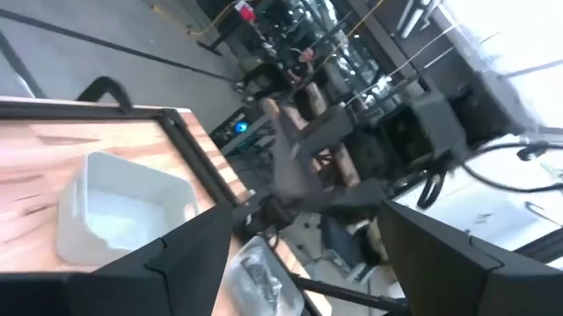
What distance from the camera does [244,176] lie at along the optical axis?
2.529m

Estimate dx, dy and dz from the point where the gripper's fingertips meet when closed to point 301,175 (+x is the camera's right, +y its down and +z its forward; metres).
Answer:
(0.003, -0.008, 0.104)

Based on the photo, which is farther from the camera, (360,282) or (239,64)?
(239,64)

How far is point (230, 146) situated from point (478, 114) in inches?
78.30

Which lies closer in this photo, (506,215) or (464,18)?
(464,18)

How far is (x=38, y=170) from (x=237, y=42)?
4.728m

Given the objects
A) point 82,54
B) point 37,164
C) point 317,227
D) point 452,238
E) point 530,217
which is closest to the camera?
point 452,238

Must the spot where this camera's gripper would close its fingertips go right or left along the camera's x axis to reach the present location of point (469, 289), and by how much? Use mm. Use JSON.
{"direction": "right", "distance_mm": 32}

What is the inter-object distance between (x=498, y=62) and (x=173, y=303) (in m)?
4.597

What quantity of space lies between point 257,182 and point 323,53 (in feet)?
8.987

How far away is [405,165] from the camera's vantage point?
0.770 ft

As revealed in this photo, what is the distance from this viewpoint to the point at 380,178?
0.790ft

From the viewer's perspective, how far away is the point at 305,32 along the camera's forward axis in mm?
4465

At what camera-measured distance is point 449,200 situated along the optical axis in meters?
4.204

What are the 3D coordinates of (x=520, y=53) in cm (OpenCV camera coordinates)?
(269.1, -121.8, 320.4)

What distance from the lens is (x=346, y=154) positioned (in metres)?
0.253

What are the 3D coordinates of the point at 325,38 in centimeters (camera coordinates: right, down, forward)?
(64.8, -191.3, 441.8)

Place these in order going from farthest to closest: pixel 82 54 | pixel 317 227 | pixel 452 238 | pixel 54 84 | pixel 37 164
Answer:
pixel 317 227 > pixel 82 54 > pixel 54 84 > pixel 37 164 > pixel 452 238

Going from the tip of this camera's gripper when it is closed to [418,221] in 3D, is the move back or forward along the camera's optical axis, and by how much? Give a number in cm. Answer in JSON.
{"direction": "back", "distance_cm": 2.4}

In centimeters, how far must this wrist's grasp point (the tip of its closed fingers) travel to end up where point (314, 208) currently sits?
11.3

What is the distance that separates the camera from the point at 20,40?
1.639 metres

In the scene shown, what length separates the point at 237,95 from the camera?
4.292 metres

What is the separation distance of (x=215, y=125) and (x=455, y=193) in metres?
3.556

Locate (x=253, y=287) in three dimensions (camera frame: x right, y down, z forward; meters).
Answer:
(-0.056, 0.241, 0.541)

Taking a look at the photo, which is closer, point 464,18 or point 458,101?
point 458,101

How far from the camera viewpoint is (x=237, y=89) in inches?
173.49

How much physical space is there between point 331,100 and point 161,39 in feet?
11.995
